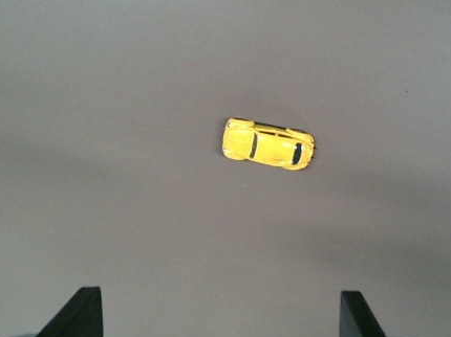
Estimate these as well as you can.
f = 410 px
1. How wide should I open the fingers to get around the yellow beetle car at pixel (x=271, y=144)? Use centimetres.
4.4 cm wide.
